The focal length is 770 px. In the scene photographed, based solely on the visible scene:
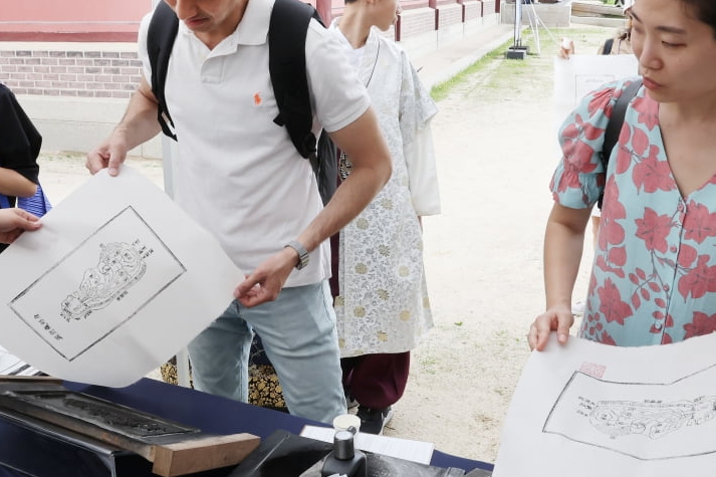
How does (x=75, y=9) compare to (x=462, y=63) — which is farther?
(x=462, y=63)

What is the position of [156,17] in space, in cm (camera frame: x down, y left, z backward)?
(-49, 45, -167)

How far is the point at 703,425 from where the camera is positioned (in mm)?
1015

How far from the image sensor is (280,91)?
154 centimetres

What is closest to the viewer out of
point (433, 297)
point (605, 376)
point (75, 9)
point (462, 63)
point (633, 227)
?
point (605, 376)

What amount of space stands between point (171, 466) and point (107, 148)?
0.75 metres

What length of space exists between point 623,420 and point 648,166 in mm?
494

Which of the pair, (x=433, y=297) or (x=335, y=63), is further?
(x=433, y=297)

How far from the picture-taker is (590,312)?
1.53 m

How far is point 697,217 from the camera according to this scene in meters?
1.31

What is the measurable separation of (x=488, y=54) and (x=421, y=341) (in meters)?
13.3

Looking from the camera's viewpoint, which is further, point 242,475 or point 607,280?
point 607,280

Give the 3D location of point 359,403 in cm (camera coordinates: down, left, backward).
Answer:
(61, 0, -286)

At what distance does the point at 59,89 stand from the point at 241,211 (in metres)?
6.31

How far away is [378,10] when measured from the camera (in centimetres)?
263

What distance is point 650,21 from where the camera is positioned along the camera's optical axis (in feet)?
3.94

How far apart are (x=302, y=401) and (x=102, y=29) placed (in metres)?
6.09

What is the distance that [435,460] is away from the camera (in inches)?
52.2

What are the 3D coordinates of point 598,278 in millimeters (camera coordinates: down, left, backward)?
(76, -452, -1501)

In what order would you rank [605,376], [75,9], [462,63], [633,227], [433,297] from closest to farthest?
[605,376]
[633,227]
[433,297]
[75,9]
[462,63]

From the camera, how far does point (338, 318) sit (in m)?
2.75

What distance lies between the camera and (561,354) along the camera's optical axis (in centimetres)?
122

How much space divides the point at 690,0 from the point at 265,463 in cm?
95
